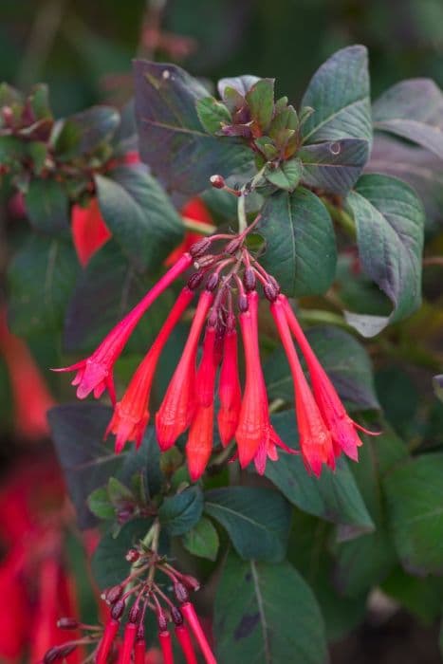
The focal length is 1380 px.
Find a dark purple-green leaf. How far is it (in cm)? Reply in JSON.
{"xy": [388, 245], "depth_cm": 33.4}
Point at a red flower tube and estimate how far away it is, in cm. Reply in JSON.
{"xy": [304, 403], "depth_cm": 30.3}
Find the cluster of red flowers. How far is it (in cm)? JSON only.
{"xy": [218, 349], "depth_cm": 30.9}
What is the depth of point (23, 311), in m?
0.412
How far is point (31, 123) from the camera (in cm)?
38.9
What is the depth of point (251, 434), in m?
0.296
